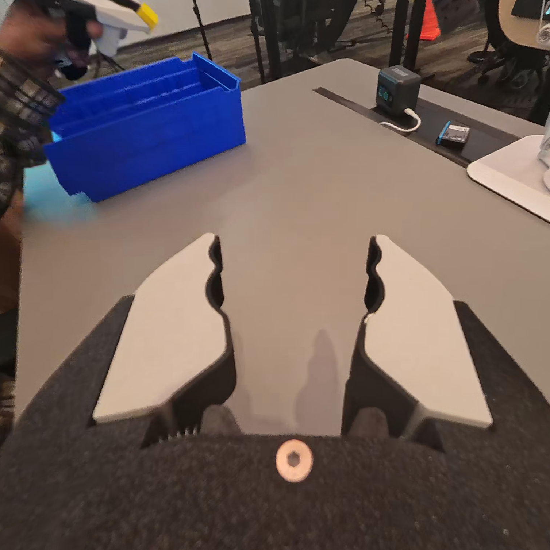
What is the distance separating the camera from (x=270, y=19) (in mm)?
1062

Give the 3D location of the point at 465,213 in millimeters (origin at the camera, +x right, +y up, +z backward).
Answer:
(235, 77, -339)

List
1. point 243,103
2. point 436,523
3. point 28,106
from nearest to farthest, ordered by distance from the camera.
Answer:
point 436,523, point 28,106, point 243,103

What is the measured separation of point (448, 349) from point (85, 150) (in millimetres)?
481

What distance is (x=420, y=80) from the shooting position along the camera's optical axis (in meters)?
0.457

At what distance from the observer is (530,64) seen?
5.799 feet

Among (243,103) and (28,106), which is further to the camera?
(243,103)

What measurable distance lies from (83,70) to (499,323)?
1.971ft

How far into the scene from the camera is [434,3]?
6.392 ft

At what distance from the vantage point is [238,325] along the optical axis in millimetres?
301

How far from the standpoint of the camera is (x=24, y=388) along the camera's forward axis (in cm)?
30.0

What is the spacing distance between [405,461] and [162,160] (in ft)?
1.669

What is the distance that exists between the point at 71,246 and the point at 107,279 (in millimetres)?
97

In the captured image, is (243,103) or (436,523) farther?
(243,103)

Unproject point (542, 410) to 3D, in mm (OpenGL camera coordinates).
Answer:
(56, -28, -59)

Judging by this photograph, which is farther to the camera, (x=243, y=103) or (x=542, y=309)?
(x=243, y=103)

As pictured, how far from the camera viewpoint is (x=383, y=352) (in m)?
0.072

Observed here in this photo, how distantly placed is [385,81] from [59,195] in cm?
58.3

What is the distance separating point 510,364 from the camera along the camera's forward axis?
68 millimetres

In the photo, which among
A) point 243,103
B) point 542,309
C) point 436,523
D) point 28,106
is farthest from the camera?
point 243,103

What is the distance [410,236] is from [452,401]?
305 millimetres

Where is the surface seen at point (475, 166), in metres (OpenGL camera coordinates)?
(0.282, 0.153, -0.380)

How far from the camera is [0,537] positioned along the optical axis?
0.049m
